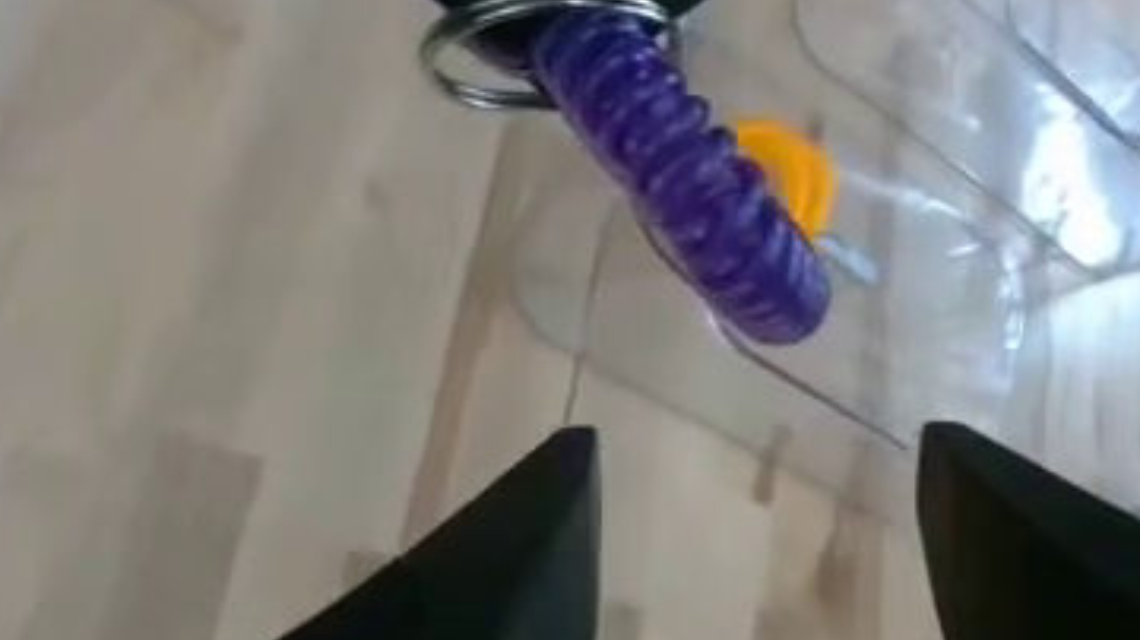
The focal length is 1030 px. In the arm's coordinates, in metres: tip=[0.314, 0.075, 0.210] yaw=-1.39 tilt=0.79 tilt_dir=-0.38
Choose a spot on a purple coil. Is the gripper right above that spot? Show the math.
Purple coil: pixel (695, 144)
Going straight down, the gripper lands at: (352, 560)
Error right in the image ≈ -0.024 m (measured parallel to the ground, though from here the point appears right of the landing spot)
Error up in the image ≈ 0.023 m
Image right, in the arm's axes = (cos(yaw), sin(yaw)) = (cos(-1.39), sin(-1.39)) = (0.180, -0.984)
Image up, in the arm's axes = (-sin(yaw), cos(yaw)) = (0.984, 0.180)
Move = error right · image right + error up · image up = -0.024 · (0.180, -0.984) + 0.023 · (0.984, 0.180) = (0.018, 0.028) m
New position = tip + move = (0.314, 0.075) + (0.018, 0.028) = (0.332, 0.103) m
Distance to move = √(0.018² + 0.028²) = 0.033 m
Lined up (within 0.02 m)? 0.033 ≥ 0.02, so no
